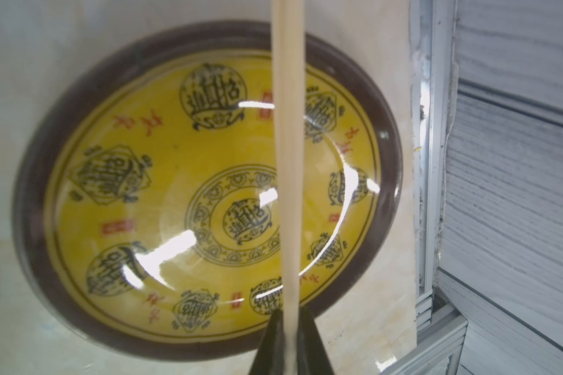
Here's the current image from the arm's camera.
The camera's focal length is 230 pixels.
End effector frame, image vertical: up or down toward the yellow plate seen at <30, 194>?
Camera frame says up.

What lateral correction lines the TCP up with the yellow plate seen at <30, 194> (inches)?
Close to 3.2 inches to the left.

